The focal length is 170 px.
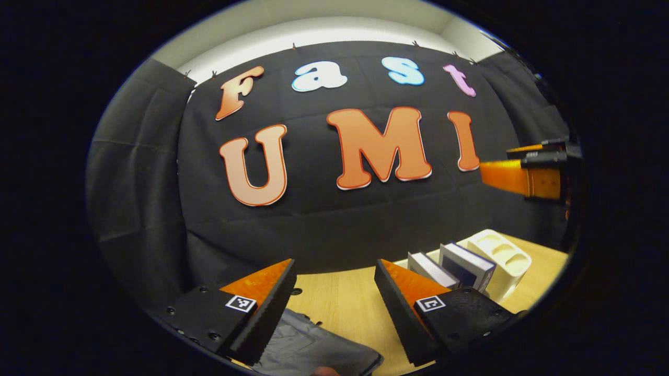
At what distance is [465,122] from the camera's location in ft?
0.784

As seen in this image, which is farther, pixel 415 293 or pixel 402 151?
pixel 402 151

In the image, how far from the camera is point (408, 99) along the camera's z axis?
238 millimetres

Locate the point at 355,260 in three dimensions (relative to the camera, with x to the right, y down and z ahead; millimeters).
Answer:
(40, 142, 277)

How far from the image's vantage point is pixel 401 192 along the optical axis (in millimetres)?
254

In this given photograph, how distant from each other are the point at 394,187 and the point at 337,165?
99 mm

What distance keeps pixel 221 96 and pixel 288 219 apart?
1.185 feet

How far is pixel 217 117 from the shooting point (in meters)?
0.268

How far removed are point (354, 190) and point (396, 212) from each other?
0.269ft

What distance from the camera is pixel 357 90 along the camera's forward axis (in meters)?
0.239

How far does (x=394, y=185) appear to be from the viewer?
9.94 inches

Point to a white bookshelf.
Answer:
[502,250]

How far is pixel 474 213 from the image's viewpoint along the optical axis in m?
0.260

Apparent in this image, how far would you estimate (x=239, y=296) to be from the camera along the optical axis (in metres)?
0.067

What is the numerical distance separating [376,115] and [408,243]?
25.7 centimetres

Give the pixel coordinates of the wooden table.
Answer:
[339, 303]

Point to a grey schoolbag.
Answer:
(313,352)

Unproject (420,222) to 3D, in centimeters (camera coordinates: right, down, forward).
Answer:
(15.2, 6.1, 26.1)

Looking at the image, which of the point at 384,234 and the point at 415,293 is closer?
the point at 415,293
